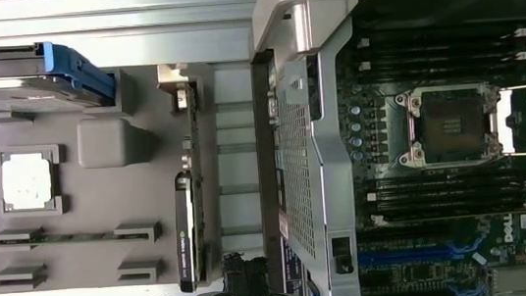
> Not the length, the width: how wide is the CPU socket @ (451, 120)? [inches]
3.2
